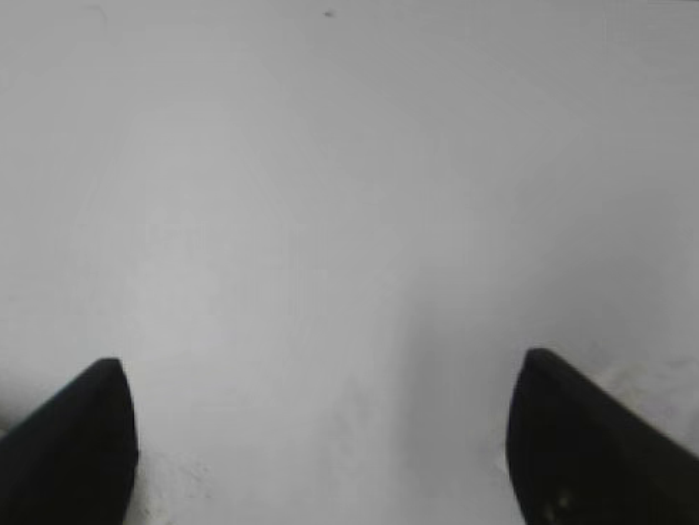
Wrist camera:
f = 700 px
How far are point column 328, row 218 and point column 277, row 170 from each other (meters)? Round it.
0.04 m

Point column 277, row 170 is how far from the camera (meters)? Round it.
0.35 m

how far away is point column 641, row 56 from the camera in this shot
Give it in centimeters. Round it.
35 cm

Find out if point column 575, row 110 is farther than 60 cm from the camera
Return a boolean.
false

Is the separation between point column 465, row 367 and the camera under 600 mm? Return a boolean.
true

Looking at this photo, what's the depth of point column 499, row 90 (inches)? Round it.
14 in

